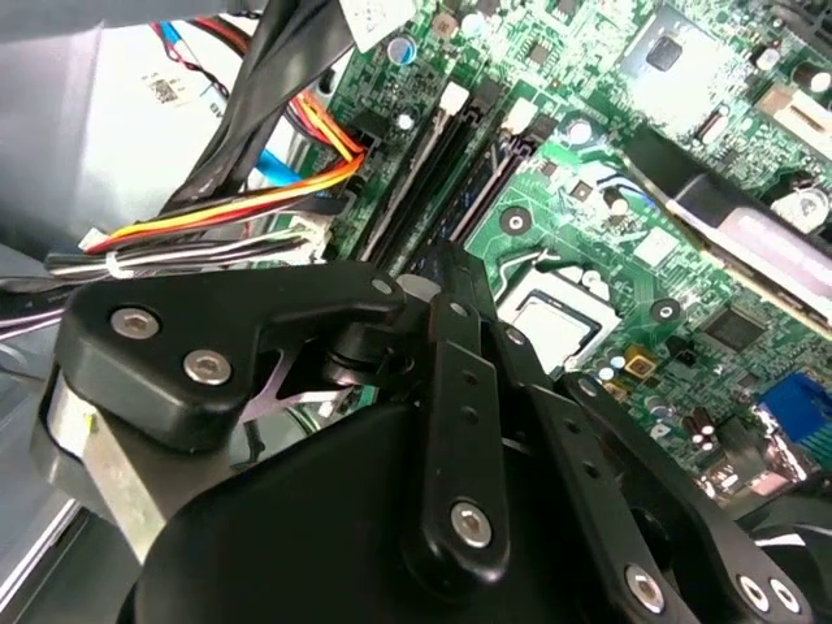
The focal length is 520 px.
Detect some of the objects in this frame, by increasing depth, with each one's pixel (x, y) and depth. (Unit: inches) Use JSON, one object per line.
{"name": "multicolored cable bundle", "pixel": [311, 113], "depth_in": 5.6}
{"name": "green motherboard", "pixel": [544, 182], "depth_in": 7.4}

